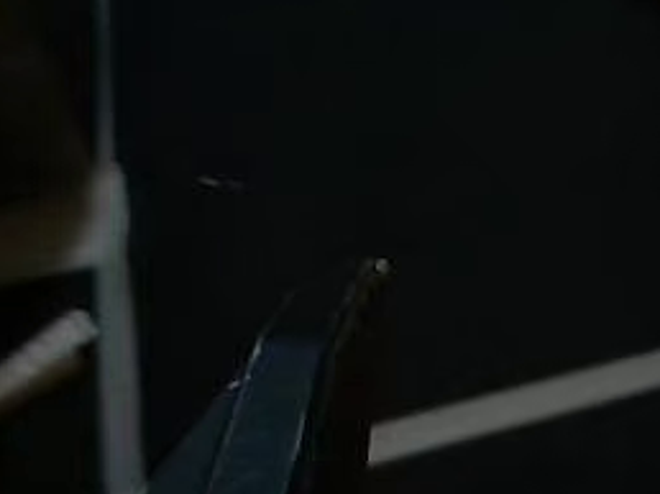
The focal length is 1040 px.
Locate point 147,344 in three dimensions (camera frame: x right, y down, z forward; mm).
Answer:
(-170, 91, 1066)

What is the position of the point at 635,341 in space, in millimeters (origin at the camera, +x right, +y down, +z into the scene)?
(296, 93, 995)

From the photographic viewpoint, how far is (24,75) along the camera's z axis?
105.3cm

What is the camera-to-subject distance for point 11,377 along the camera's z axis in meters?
1.038

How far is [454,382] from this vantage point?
99.5cm

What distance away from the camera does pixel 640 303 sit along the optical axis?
102.1cm

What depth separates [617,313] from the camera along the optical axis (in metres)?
1.019

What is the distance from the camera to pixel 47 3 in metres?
1.068

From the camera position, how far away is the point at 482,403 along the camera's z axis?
97.8 centimetres

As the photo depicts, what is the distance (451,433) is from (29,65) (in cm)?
52.5

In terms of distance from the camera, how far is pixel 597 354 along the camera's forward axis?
0.994m

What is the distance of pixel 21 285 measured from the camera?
1.126 m

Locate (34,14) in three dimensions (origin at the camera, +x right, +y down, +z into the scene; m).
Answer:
(-0.268, -0.216, 1.011)
